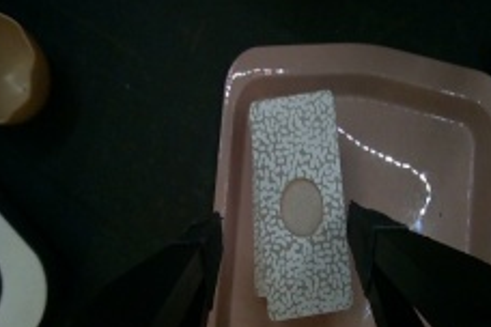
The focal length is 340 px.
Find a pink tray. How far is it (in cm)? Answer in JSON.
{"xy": [453, 190], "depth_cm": 19.2}
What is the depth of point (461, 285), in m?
0.080
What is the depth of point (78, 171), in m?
0.212
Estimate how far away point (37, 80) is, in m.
0.194
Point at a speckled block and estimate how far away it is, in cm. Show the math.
Position in the image: (298, 179)
Opposite edges: (254, 209), (342, 201)
Apparent size = √((342 − 254)² + (209 − 201)²) = 88 px
Physical size ≈ 4.1 cm
Depth = focal length × physical size ÷ apparent size = 340 × 4.1 ÷ 88 = 15.8 cm
